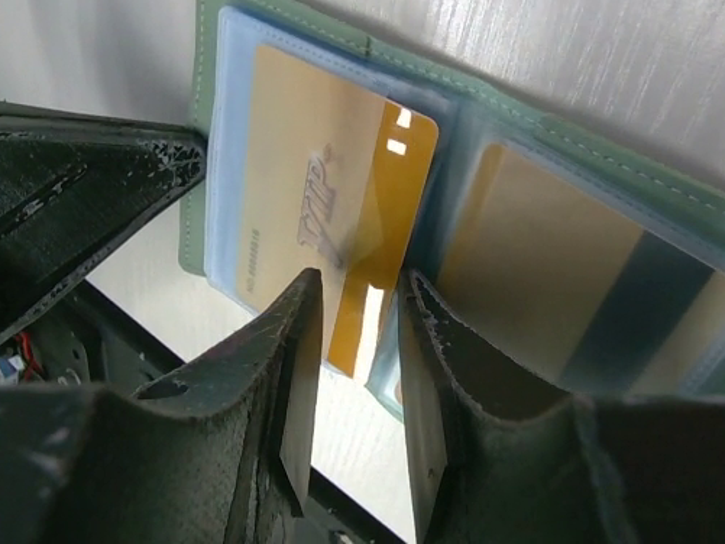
Prompt: If the wallet were pushed sideways until it fit snugly against the yellow card near [337, 156], which way would it travel in the photo, right or left?
Response: Left

Prompt: With pixel x growing to the right, is the wallet's x-coordinate larger or smaller than the gripper's in the camera image?
Response: Larger

Prompt: Starting a slow downward pan at the top of the picture, which would a viewer see before the other: the wallet or the yellow card near [337, 156]?
Response: The yellow card

Prompt: If the items were listed from top to bottom as they appear in the image, would the yellow card near [337, 156] come after the wallet?
Response: No

